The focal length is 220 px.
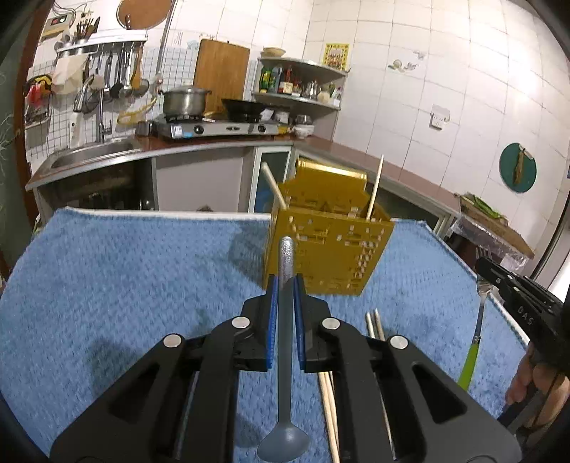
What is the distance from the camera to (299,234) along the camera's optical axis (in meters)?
0.253

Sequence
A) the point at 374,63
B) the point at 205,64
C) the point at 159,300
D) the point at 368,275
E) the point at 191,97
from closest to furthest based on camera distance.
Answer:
the point at 159,300 → the point at 368,275 → the point at 191,97 → the point at 205,64 → the point at 374,63

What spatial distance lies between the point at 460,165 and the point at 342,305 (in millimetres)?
1523

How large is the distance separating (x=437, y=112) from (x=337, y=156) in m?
0.883

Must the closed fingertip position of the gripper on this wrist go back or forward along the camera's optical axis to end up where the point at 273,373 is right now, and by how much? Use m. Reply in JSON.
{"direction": "forward", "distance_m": 0.064}

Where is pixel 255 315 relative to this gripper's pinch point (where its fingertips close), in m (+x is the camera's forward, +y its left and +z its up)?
(-0.044, 0.012, -0.002)

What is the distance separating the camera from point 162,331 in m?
0.202

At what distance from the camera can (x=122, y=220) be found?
0.346 meters

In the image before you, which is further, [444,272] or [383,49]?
[383,49]

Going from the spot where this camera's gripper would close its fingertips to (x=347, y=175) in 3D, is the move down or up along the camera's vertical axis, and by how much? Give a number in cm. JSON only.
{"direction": "up", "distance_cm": 10.8}

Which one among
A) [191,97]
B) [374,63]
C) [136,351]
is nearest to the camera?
[136,351]

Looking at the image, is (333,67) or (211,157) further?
(333,67)

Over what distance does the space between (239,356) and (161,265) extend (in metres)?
0.278

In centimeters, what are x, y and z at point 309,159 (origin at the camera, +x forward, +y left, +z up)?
(133.7, -15.4, 43.0)

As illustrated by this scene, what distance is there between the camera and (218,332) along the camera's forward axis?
7.2 cm

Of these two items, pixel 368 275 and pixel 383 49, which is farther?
pixel 383 49

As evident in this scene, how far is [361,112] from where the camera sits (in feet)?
5.036

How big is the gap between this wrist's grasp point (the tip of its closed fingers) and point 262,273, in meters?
0.199

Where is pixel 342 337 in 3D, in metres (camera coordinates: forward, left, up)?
(0.071, -0.021, -0.040)

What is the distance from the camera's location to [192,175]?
103.6 cm

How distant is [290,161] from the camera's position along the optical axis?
4.701 feet

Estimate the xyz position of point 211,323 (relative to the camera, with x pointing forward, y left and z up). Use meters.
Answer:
(0.231, 0.086, -0.113)

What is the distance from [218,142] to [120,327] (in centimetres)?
96.9

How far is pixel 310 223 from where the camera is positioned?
24.3 cm

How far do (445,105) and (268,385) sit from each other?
69.59 inches

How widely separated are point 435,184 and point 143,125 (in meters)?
1.987

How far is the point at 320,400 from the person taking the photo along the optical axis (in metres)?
0.172
